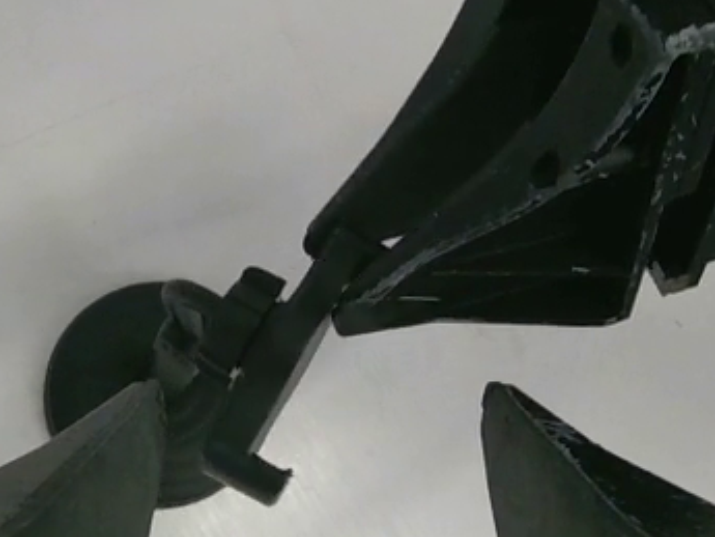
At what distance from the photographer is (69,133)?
432 millimetres

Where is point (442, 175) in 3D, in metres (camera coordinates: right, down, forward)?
(0.023, -0.026, 0.228)

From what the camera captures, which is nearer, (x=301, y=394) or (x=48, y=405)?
(x=48, y=405)

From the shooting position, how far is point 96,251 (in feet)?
1.376

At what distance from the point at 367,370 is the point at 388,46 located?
0.204 meters

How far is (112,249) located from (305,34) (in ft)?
0.586

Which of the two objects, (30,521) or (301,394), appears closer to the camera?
(30,521)

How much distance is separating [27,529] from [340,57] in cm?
44.5

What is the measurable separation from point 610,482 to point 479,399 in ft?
1.233

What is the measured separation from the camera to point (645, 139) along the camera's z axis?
0.560 ft

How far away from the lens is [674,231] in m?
0.205

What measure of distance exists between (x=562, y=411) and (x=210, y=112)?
0.269 m

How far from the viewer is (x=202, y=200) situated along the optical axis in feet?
1.462

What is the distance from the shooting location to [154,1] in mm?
469

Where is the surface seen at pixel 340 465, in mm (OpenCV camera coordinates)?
(-9, 105, 430)

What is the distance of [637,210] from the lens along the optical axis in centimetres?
18.8

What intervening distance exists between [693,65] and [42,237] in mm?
345

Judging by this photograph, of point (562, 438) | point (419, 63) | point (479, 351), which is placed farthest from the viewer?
point (419, 63)

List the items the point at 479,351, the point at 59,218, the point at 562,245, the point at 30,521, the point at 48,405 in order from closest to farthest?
the point at 30,521 → the point at 562,245 → the point at 48,405 → the point at 59,218 → the point at 479,351

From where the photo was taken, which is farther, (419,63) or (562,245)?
(419,63)

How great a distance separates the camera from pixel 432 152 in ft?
0.725

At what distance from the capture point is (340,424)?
43.7 cm

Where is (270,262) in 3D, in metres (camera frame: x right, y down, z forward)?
(-0.048, -0.003, 0.448)
